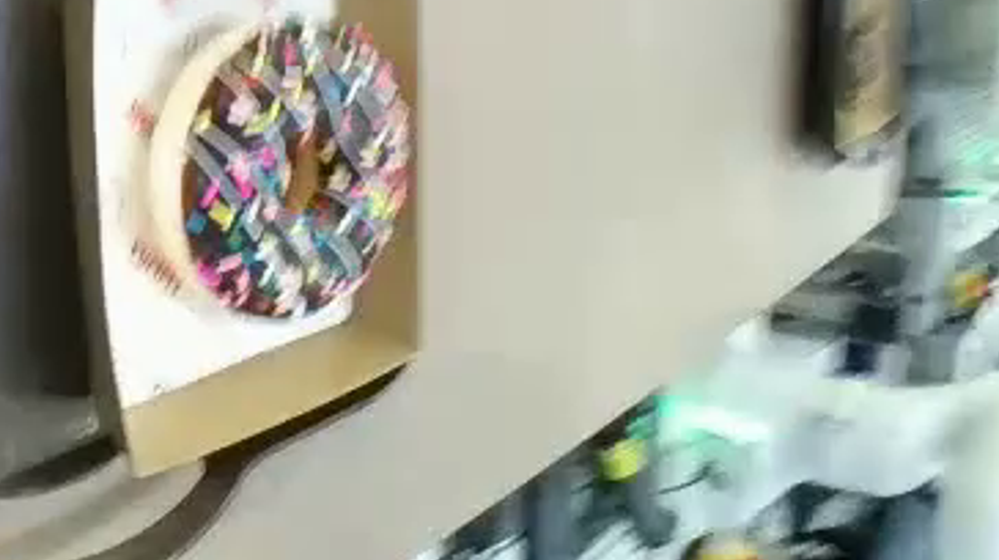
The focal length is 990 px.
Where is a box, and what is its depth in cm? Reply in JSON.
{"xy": [193, 377], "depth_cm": 30.0}
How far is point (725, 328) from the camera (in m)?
0.717
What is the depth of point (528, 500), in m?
0.813
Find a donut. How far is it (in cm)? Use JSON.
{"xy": [295, 149], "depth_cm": 28.7}
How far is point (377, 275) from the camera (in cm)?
35.9
